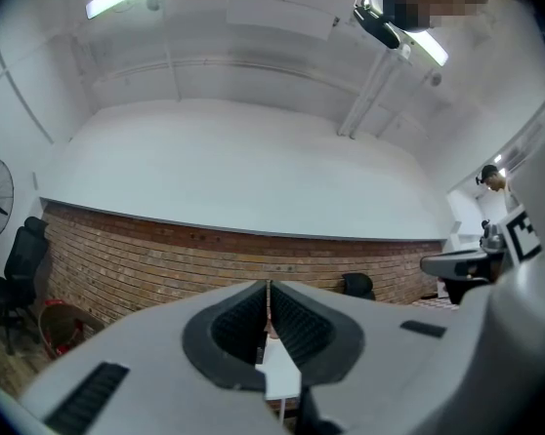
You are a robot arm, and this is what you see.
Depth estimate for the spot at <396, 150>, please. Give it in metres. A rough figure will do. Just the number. 1.8
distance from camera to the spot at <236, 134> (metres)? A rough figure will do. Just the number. 1.3
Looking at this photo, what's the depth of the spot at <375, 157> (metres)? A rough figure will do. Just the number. 1.6
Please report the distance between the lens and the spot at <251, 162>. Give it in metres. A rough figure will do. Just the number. 1.2
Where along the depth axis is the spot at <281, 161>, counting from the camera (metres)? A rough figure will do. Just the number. 1.2
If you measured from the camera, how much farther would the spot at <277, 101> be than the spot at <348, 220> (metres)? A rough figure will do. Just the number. 0.4
